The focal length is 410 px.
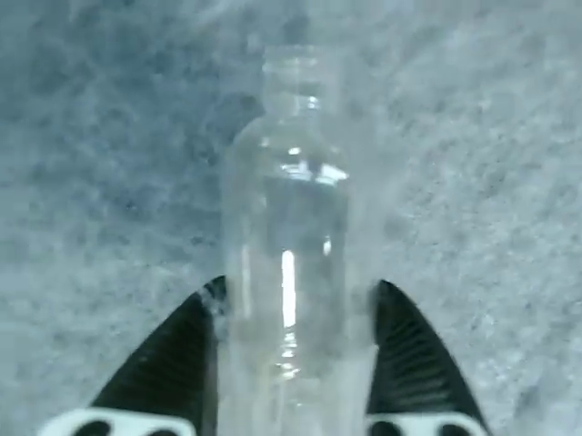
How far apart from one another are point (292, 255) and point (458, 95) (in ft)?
0.194

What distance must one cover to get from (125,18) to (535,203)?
116 millimetres

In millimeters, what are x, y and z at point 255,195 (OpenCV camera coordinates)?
(-12, -6, 104)

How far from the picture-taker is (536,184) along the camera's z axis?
0.113 m

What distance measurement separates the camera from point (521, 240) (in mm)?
119

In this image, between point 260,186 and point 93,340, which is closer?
point 260,186

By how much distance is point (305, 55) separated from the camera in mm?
101

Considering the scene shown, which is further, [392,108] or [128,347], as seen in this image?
[128,347]

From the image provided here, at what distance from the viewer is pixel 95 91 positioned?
0.102 metres

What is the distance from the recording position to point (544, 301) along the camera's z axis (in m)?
0.126

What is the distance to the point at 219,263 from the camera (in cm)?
11.4

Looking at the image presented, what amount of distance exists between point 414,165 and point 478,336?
0.061 meters

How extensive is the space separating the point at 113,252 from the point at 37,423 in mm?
73

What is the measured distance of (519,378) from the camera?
0.446 ft

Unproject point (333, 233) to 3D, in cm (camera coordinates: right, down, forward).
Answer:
(0.8, 0.4, 10.7)

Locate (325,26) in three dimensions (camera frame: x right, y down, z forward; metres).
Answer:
(0.006, -0.046, 0.099)

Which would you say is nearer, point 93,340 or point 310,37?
point 310,37

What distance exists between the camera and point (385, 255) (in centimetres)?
11.9

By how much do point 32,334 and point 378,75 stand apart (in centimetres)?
12.6

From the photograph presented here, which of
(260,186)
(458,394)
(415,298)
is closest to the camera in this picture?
(458,394)

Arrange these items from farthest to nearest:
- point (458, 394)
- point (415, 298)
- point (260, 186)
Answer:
point (415, 298)
point (260, 186)
point (458, 394)

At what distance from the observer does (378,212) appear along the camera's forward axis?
113 mm

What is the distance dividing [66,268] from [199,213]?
0.043 metres
